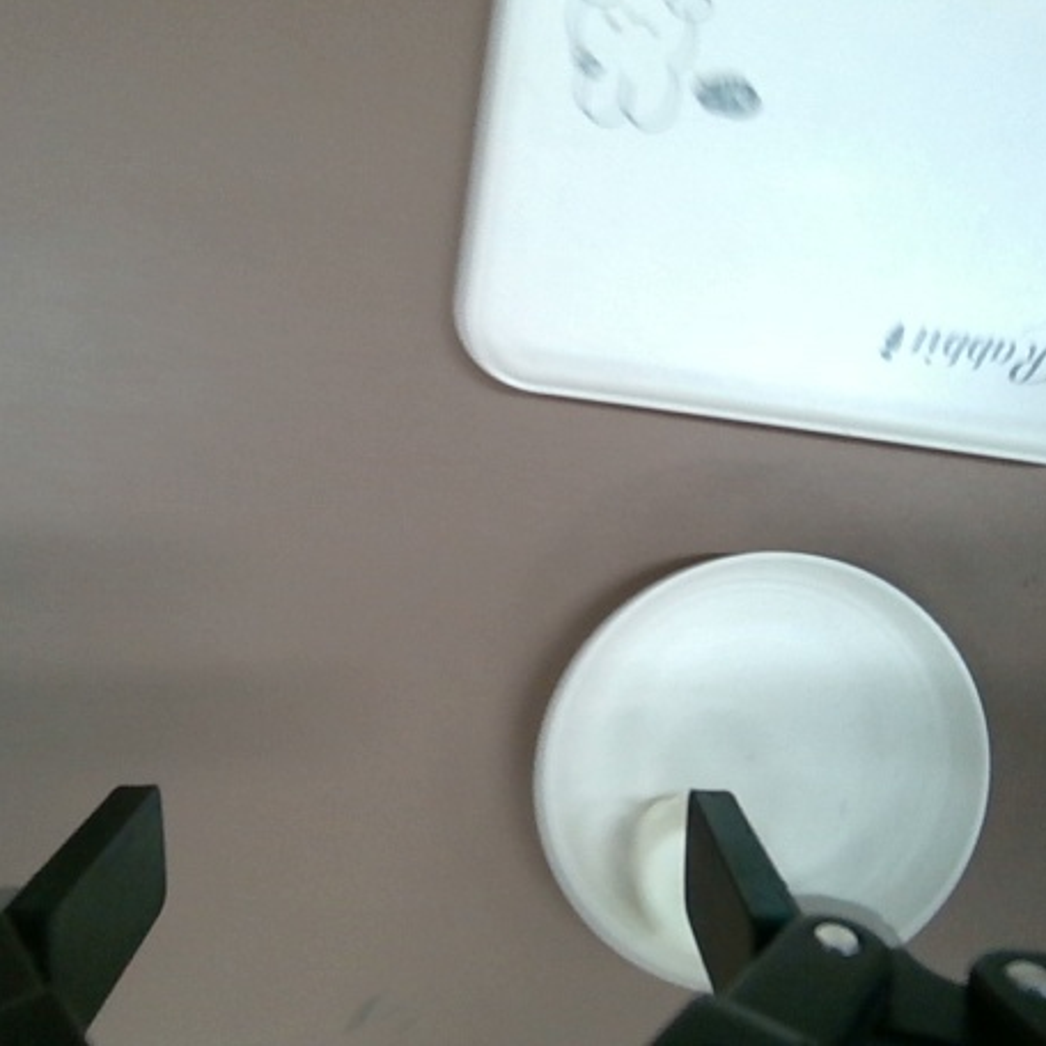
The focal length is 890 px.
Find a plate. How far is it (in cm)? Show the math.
Position in the image: (781, 680)
Edges: (538, 815), (979, 709)
Apparent span = sqrt((979 - 538)^2 + (815 - 709)^2) = 454 px
Physical span: about 20.2 cm
Depth = focal length * physical span / apparent span = 890 * 20.2 / 454 = 39.6 cm
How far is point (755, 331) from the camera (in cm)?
38.8
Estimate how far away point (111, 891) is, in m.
0.13
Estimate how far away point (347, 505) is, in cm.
39.3
